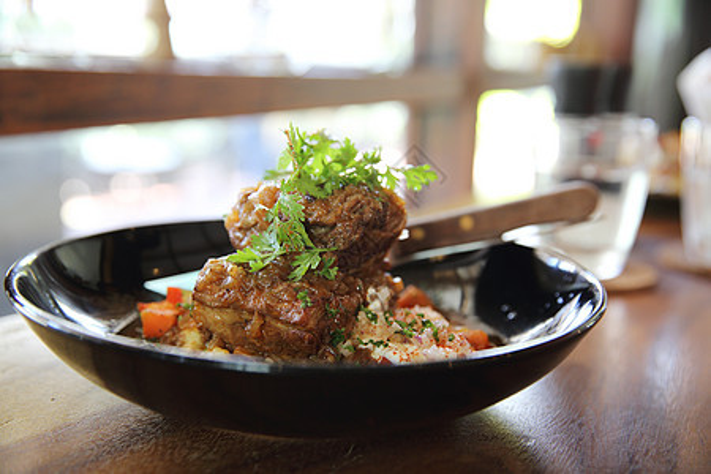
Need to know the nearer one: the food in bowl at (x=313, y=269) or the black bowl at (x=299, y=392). the black bowl
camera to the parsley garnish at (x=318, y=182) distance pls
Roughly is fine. ~0.44 m
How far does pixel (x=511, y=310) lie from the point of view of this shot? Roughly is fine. ~0.49 m
